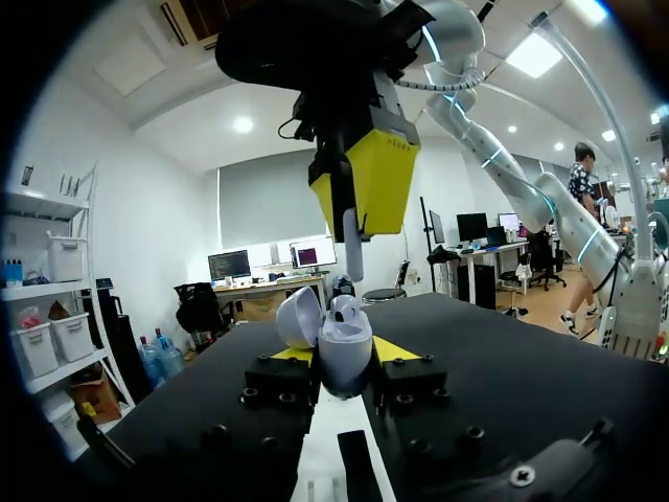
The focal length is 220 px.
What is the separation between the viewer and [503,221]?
117.40 inches

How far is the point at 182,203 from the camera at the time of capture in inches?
87.58

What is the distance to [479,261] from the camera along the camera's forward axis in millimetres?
2748

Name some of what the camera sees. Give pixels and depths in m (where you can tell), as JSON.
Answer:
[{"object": "lavender earbud case", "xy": [345, 339]}, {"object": "white earbud", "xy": [352, 252], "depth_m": 0.092}]

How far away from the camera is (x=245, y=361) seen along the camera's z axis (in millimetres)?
360

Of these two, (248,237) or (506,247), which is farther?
(248,237)

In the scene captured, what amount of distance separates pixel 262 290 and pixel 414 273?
1987mm

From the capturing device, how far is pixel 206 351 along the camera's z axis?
0.40m

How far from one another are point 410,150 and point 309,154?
3.15 metres

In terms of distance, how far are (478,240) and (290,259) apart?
8.293 ft

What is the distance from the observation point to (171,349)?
1.21 meters

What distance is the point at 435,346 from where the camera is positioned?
1.066 feet

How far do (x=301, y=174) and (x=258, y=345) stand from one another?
2.77m

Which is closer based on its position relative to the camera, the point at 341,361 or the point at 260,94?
the point at 341,361

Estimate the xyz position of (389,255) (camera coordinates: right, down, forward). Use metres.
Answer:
(0.601, 0.007, 2.930)

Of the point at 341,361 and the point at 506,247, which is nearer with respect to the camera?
the point at 341,361

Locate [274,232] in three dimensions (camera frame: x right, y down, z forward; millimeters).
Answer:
(-932, -298, 2811)

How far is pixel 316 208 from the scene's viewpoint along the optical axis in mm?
2861
